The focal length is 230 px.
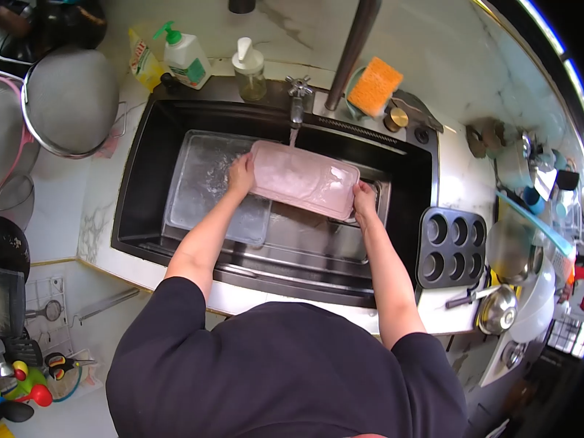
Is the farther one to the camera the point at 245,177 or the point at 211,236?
the point at 245,177

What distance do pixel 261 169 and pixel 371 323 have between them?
455mm

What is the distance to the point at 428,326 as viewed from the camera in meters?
0.462

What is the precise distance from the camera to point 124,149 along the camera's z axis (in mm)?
420

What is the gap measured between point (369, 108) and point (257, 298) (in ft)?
1.411

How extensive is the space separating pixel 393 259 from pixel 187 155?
63.5cm

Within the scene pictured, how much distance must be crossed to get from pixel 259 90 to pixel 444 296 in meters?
0.677

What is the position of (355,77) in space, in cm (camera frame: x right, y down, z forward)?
(13.4, -28.1, 37.1)

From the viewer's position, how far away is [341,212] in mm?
561

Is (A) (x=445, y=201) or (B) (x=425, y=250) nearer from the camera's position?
(B) (x=425, y=250)

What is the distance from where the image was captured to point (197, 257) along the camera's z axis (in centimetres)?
34.0

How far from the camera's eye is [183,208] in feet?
2.008

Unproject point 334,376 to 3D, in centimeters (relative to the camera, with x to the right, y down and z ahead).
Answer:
(4.6, 15.1, 17.4)

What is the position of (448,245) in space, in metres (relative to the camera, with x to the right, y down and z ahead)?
(0.369, 0.058, 0.430)

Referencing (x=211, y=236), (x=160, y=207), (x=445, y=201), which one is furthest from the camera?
(x=160, y=207)

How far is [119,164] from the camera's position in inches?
16.38

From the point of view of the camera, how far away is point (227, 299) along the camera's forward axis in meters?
0.404

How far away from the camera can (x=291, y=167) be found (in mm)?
579

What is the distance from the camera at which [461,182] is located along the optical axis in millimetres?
480

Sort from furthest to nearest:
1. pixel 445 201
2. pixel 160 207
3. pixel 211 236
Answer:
1. pixel 160 207
2. pixel 445 201
3. pixel 211 236

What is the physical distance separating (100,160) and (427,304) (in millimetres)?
920

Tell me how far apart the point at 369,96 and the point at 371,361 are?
0.434m
